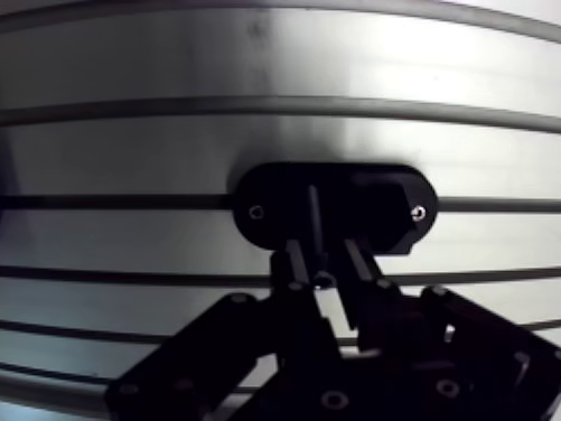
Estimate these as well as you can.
Prompt: In three-dimensional space, how far apart are the spot at 438,21 and the spot at 352,82? Give it in centimetres.
Response: Approximately 5.2cm

Prompt: the spot at 52,372 further from lens than the spot at 499,66
Return a boolean.
Response: True

Prompt: Measured from the camera, is the spot at 438,21 farther than the spot at 84,343? Return a boolean.
Response: False

Prompt: Say whether the spot at 122,235 is located less than 11cm from the camera that shot this. Return a boolean.
Response: False

Prompt: Give me the range from the camera to the spot at 21,160. Give it in centimetres.
Response: Approximately 19.9cm

